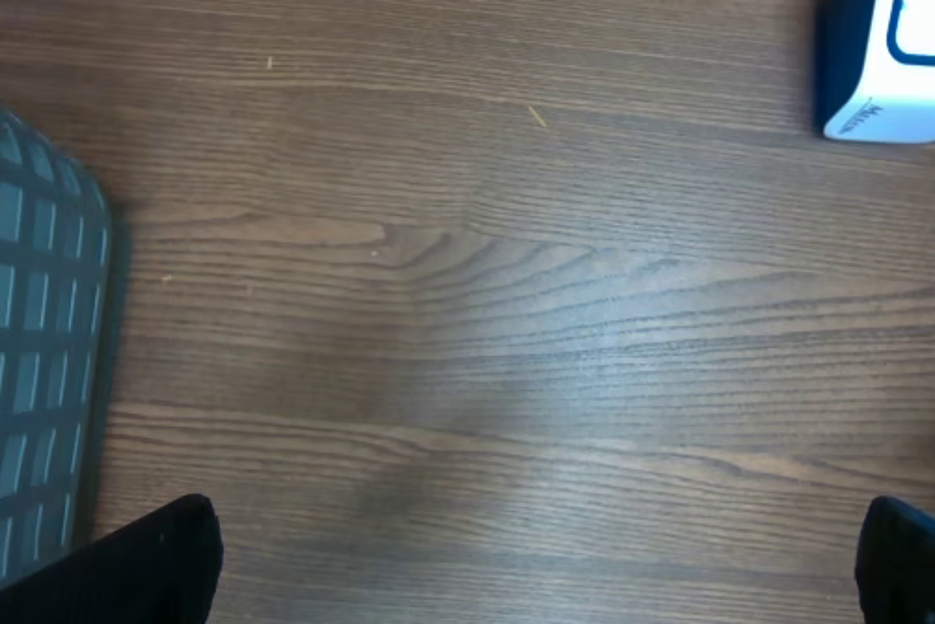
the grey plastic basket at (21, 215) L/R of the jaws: left
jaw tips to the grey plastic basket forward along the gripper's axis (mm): 187
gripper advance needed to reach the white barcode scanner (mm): 310
